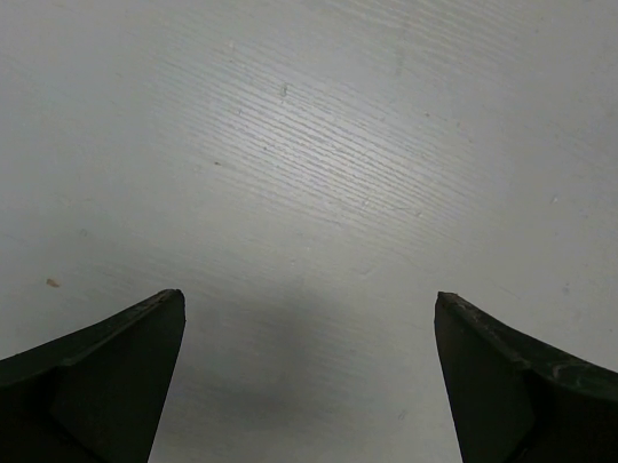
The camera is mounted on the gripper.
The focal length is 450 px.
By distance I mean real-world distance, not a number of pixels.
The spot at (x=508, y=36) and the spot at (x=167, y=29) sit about 184mm from each other.
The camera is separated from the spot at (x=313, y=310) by 242mm.
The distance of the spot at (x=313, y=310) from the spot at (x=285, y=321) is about 16mm.
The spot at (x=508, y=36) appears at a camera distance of 251mm.
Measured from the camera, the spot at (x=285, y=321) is 241mm away.
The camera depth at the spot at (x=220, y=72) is 233mm.
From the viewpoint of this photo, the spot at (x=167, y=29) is 230mm away.
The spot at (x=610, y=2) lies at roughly 258mm from the camera.
